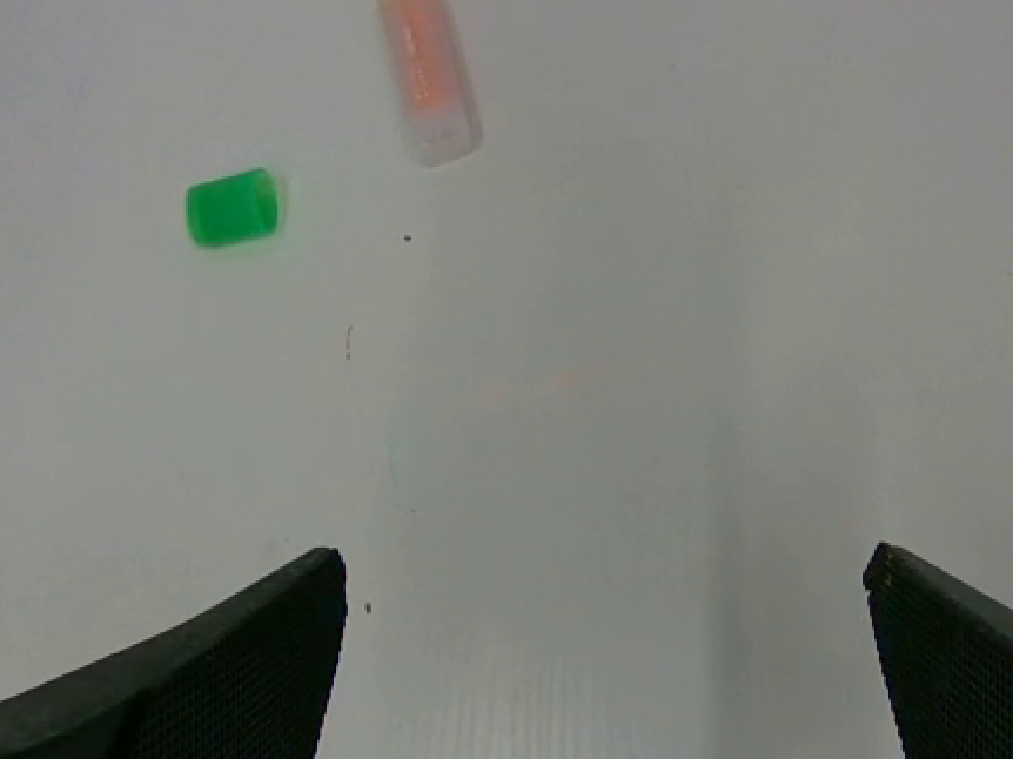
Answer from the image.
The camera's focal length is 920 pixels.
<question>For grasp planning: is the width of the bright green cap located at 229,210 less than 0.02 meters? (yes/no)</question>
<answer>No</answer>
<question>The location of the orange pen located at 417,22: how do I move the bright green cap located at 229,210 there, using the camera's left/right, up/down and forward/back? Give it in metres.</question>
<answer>right: 0.068, up: 0.080 and forward: 0.018</answer>
